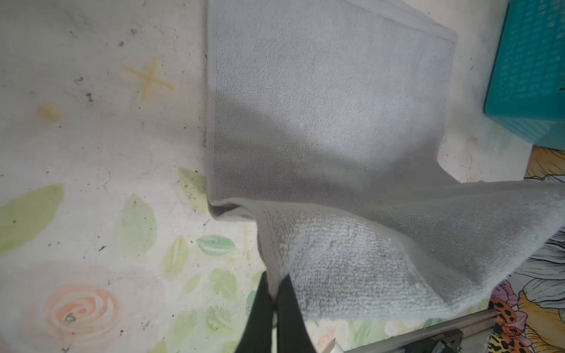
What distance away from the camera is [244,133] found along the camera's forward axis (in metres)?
0.184

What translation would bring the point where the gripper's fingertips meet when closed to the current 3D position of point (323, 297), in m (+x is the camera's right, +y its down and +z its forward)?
(0.026, 0.010, 0.008)

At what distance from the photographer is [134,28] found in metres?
0.142

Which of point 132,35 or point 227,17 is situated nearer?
point 132,35

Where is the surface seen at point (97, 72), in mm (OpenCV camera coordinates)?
(-123, -63, 138)

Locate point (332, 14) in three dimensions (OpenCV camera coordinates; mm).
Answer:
(59, -150, 204)

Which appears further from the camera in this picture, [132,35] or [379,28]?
[379,28]

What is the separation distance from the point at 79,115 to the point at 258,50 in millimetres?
143

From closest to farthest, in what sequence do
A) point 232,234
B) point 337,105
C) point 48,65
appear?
point 48,65 → point 232,234 → point 337,105

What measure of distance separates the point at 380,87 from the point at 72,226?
12.73 inches

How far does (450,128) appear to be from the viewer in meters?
0.322

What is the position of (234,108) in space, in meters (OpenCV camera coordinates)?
(-0.037, -0.051, 0.177)

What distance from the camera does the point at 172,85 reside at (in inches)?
6.16

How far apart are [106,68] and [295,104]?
0.152 meters

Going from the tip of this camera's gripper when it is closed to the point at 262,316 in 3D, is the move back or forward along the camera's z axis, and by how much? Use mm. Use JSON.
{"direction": "back", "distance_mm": 27}

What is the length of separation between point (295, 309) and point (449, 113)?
38.8 cm

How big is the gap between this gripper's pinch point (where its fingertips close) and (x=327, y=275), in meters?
0.031

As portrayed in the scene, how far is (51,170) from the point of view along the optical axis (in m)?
0.135

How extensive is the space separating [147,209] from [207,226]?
50 millimetres

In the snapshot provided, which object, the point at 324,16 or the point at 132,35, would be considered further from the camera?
the point at 324,16

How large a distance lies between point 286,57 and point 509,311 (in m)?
0.841

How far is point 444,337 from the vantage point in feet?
1.339

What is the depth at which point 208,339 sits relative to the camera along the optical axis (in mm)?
200

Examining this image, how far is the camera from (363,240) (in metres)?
0.120

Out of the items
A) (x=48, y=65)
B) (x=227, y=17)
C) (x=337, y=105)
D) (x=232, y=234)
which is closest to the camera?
(x=48, y=65)

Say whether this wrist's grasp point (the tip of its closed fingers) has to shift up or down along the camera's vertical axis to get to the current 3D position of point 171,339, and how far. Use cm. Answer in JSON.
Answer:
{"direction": "down", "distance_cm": 9.7}

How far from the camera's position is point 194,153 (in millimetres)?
170
